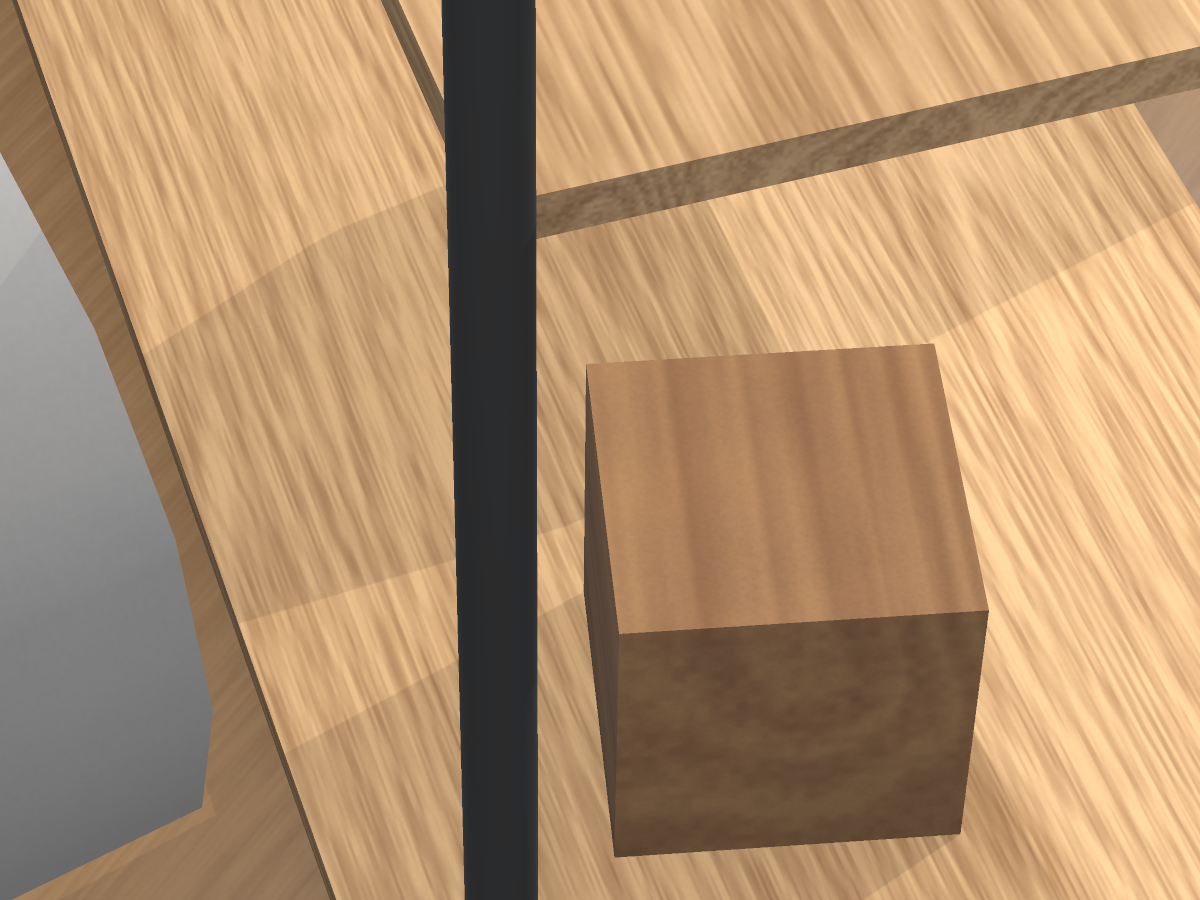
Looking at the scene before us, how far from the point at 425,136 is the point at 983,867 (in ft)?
0.614

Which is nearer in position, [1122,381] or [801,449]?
[801,449]

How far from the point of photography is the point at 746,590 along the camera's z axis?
1.900 ft

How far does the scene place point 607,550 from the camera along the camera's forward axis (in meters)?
0.587

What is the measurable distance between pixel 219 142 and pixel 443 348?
6.6cm

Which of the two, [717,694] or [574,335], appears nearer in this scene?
[717,694]

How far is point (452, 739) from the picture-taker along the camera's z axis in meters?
0.629

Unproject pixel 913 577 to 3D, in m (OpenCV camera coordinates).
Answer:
(0.046, 0.019, 0.581)

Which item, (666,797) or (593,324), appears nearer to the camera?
(666,797)

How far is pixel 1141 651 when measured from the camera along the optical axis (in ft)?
2.107

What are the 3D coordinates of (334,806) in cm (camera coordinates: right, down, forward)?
(-4.1, 5.6, 61.9)

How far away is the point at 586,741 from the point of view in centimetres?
62.9

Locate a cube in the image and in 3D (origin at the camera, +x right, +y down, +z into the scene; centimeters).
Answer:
(780,599), at (2.6, 2.2, 57.8)

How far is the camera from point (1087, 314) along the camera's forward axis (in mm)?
694

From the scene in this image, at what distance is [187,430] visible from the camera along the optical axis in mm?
673

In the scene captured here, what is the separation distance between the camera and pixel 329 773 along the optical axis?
0.624 metres

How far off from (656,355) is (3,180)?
29.6cm

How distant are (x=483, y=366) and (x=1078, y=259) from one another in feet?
1.063
